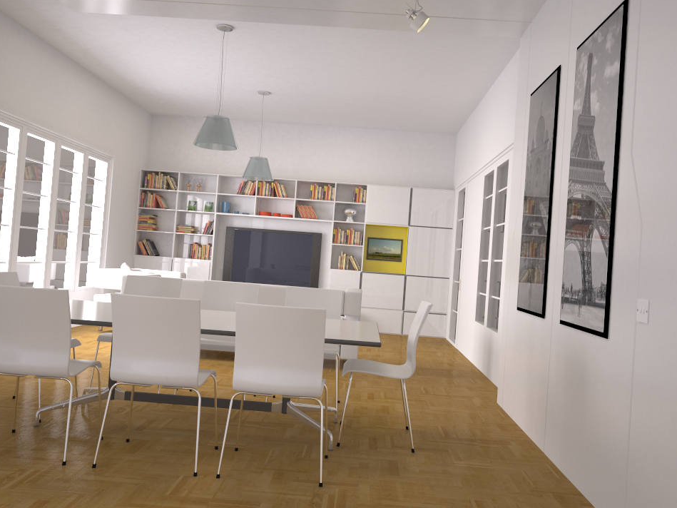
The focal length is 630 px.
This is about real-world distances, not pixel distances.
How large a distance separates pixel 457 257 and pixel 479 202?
2.03 meters

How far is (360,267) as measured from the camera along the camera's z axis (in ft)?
35.8

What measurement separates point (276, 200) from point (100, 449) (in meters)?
7.60

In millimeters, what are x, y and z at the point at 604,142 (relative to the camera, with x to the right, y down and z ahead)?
(1451, -609, 3426)

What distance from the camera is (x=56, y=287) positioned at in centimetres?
828

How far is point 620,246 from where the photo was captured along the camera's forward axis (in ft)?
10.4

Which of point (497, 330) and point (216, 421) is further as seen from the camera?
point (497, 330)

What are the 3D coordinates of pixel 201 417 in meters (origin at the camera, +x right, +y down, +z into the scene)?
(-0.97, 1.16, 4.50)

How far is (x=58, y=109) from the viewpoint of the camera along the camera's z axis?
25.8ft

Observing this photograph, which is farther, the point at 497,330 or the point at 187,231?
the point at 187,231

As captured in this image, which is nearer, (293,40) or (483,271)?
(293,40)

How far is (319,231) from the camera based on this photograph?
10.9m

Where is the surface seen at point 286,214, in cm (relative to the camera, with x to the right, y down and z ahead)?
(-88, -67, 1073)

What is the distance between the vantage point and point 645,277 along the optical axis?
2.86 meters

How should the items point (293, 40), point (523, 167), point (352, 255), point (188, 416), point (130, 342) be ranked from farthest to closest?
1. point (352, 255)
2. point (293, 40)
3. point (523, 167)
4. point (188, 416)
5. point (130, 342)

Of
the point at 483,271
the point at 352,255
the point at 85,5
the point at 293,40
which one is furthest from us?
the point at 352,255

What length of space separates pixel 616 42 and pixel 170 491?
326cm

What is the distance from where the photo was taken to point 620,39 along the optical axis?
3.30 metres

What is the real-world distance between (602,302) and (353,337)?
4.63 feet

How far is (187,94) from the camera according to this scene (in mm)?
9513

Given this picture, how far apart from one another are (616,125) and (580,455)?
5.97 feet

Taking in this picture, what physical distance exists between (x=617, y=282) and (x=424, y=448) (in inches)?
66.8

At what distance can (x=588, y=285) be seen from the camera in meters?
3.53
